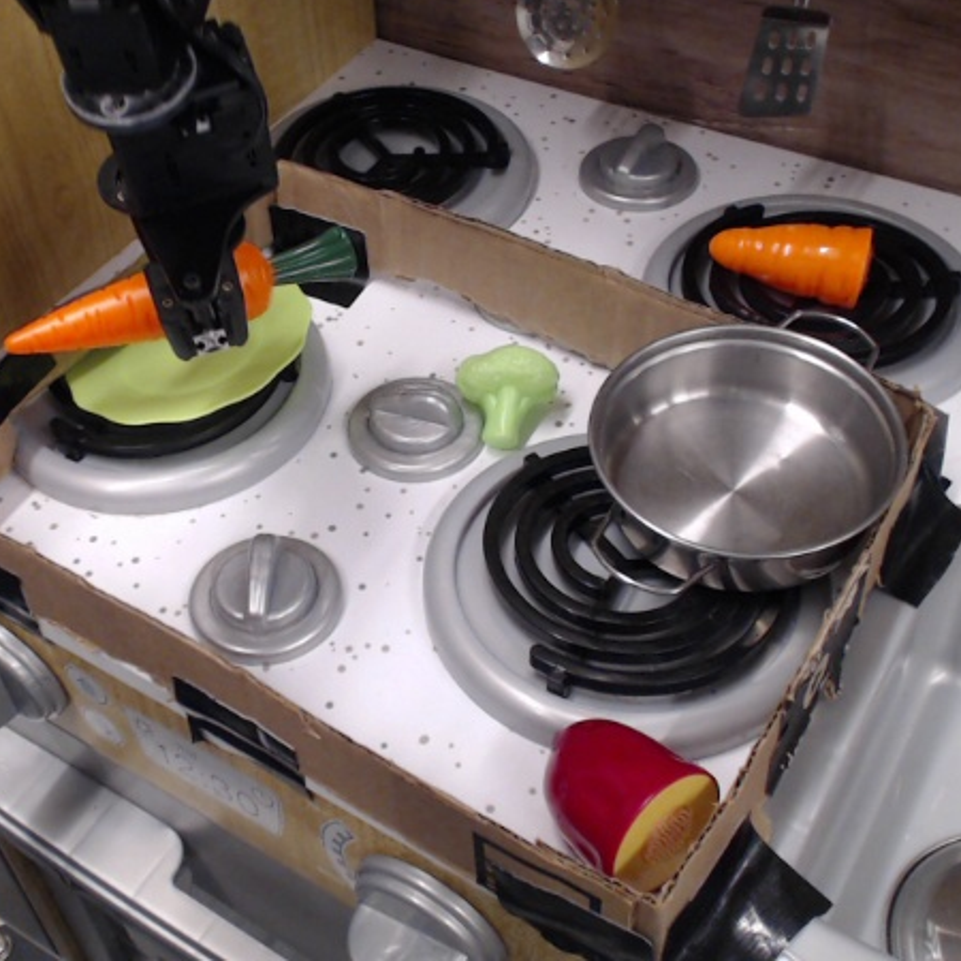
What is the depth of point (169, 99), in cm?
36.6
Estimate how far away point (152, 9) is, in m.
0.35
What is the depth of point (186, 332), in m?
0.44
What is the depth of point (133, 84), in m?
0.36
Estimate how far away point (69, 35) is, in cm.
34.9
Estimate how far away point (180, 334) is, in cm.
42.7
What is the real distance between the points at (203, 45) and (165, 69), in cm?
2.3
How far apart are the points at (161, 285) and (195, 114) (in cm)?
5.8
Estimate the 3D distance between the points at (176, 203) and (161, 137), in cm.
2.8
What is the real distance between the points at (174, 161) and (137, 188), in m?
0.01
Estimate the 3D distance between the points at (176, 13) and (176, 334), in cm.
11.3
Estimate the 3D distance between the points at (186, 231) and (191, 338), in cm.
5.3
